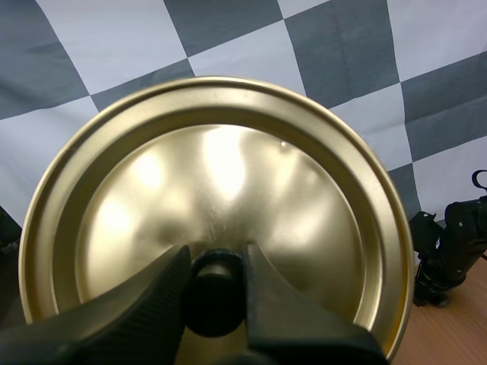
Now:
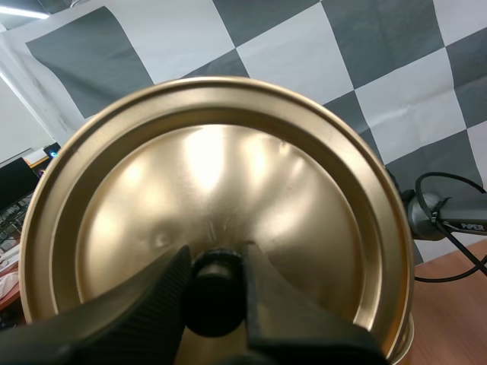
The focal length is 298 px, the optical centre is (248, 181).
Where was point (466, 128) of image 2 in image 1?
[411, 161]
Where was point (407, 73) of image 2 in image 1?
[364, 104]
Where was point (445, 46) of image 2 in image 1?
[400, 82]
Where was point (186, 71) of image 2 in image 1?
[127, 77]
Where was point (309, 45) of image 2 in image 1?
[268, 64]
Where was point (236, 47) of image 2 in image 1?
[188, 57]
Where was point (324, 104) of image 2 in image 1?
hidden
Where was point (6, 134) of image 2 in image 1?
out of view
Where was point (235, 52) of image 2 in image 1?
[187, 63]
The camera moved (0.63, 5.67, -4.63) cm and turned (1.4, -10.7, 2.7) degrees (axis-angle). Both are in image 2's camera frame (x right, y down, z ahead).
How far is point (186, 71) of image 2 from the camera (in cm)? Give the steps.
Match in image 1: (127, 77)
Lens distortion: small
With the camera's turn undone = (127, 77) rotated by (-1.4, 10.7, -2.7) degrees = (184, 95)
Disparity in y = 95 − 71 = 24 px
Pixels from centre = 95 − 181 = -86 px
Depth = (focal length × move down − pixels from centre × move ahead) / disparity = (298 × 5.67 − (-86) × (-4.63)) / 24 = (1689.66 − 398.18) / 24 = 1291.48 / 24 = 53.8 cm
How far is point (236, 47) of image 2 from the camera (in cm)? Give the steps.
Match in image 1: (188, 57)
Lens distortion: small
With the camera's turn undone = (188, 57) rotated by (-1.4, 10.7, -2.7) degrees = (239, 70)
Disparity in y = 70 − 47 = 23 px
Pixels from centre = 70 − 181 = -111 px
Depth = (focal length × move down − pixels from centre × move ahead) / disparity = (298 × 5.67 − (-111) × (-4.63)) / 23 = (1689.66 − 513.93) / 23 = 1175.73 / 23 = 51.1 cm
